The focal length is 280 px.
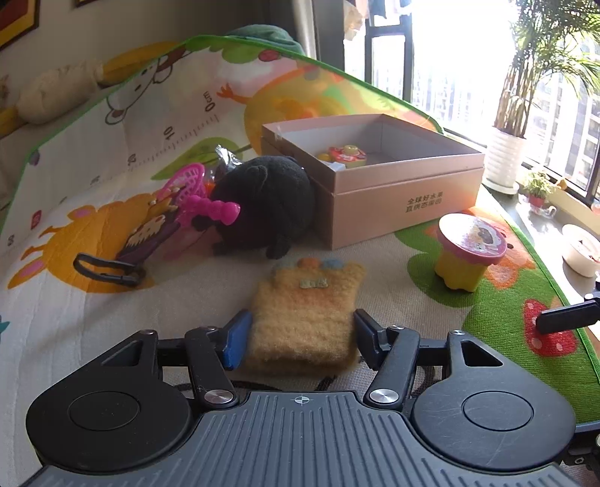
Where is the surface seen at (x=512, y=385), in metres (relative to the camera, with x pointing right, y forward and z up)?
(0.057, 0.053, -0.038)

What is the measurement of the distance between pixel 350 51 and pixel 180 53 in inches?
126.42

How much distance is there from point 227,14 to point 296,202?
4.277 ft

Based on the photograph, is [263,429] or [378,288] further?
[378,288]

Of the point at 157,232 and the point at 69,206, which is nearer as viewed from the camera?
the point at 157,232

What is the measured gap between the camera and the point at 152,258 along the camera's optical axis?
0.225 m

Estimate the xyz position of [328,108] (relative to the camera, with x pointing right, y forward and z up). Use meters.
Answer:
(0.050, 0.459, 0.249)

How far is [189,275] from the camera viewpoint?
0.208 m

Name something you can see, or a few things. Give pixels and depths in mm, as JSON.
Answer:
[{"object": "pink box", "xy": [409, 187], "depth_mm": 220}, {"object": "yellow felt pouch", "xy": [305, 318], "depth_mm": 138}]

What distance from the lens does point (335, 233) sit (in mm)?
218

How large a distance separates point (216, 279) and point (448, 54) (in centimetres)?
275.8

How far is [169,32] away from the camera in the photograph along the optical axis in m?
0.857

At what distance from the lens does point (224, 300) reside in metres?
0.188

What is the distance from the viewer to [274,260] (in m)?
0.220

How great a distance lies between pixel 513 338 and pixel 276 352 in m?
0.159

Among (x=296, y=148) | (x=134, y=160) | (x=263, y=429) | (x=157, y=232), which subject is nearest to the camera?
(x=263, y=429)

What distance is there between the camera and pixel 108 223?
282 mm

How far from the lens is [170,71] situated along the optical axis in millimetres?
485
